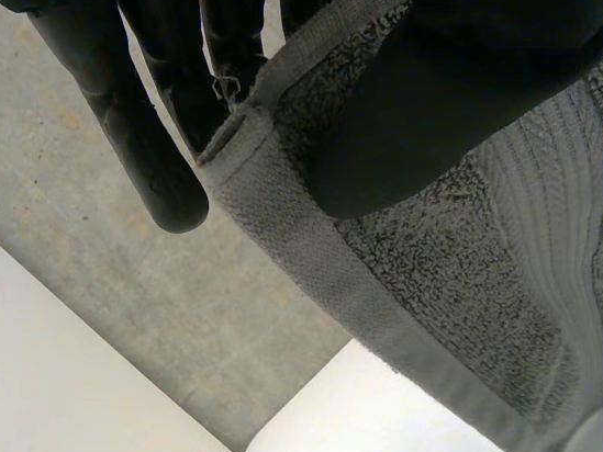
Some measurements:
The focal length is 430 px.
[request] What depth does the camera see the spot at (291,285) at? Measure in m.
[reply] About 0.755m from the camera.
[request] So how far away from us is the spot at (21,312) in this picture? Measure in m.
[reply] It's roughly 0.603m from the lens.
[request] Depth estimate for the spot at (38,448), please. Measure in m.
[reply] Close to 0.459m.
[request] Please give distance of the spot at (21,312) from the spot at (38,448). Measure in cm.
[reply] Best guess: 21.8cm.
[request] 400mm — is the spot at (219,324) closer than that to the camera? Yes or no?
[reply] no
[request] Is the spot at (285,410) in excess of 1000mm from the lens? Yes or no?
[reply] no
